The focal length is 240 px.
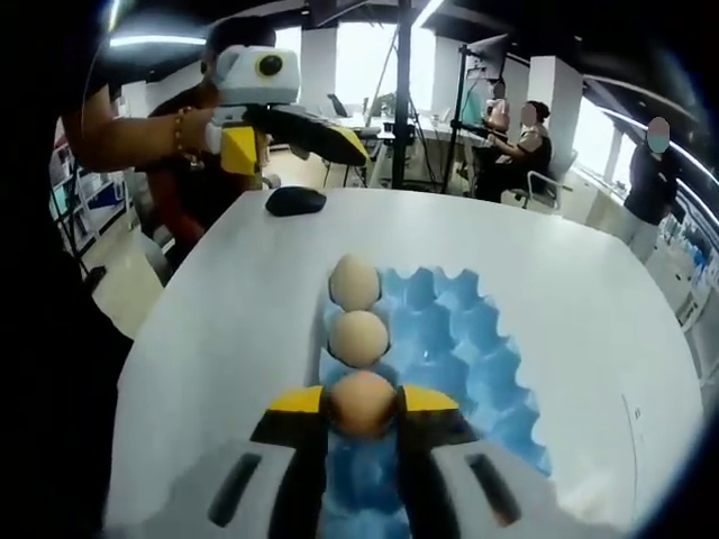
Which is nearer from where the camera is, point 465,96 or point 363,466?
point 363,466

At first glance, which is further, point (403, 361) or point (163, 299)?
point (163, 299)

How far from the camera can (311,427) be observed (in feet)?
0.224

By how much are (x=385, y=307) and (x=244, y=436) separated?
14.4cm

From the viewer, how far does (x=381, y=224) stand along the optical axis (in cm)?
33.7

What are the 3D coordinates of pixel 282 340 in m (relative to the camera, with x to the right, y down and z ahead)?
(-0.069, 0.055, 0.187)

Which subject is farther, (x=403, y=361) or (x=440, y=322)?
(x=440, y=322)

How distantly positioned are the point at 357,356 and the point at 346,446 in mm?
55

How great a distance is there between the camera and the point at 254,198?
40.6 centimetres

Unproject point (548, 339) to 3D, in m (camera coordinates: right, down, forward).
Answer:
(0.199, 0.068, 0.189)

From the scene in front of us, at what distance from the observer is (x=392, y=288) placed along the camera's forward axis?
198mm

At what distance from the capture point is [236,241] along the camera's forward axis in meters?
0.294

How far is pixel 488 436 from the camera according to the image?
0.102m

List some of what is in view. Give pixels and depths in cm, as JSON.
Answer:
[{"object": "dark computer mouse", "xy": [294, 201], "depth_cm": 34.3}, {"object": "blue egg tray", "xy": [467, 359], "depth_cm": 13.8}, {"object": "held egg", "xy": [362, 404], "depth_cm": 10.4}, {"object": "table", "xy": [212, 326], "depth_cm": 18.9}]

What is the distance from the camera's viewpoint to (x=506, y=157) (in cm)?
151.9

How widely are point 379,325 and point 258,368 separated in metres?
0.104

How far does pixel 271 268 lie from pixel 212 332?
10.0cm

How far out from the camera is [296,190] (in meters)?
0.349
